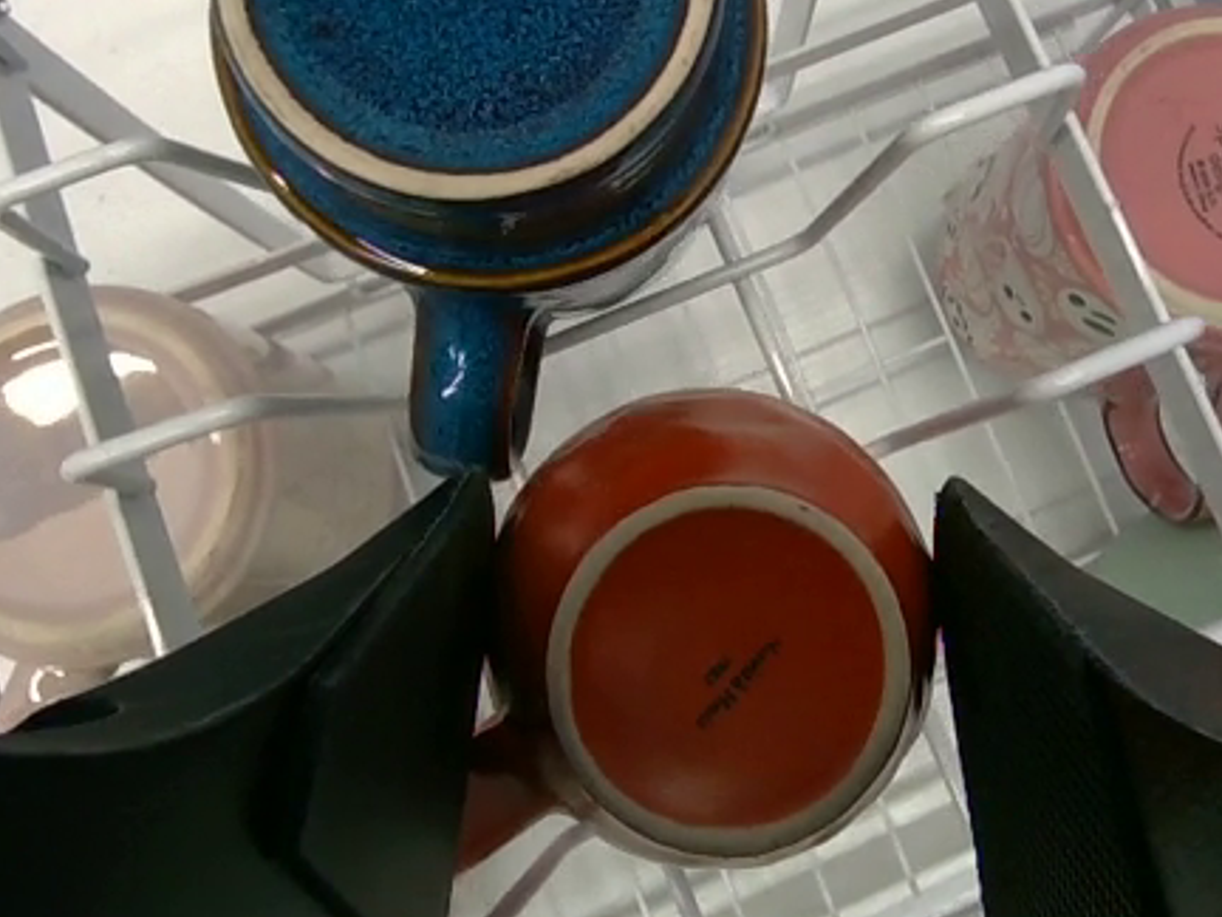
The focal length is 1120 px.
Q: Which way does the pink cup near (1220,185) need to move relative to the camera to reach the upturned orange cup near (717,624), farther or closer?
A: closer
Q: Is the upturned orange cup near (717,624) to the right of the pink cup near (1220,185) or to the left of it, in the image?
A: left
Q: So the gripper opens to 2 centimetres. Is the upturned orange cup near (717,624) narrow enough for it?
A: no
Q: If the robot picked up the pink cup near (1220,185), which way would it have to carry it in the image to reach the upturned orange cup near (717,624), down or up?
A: down
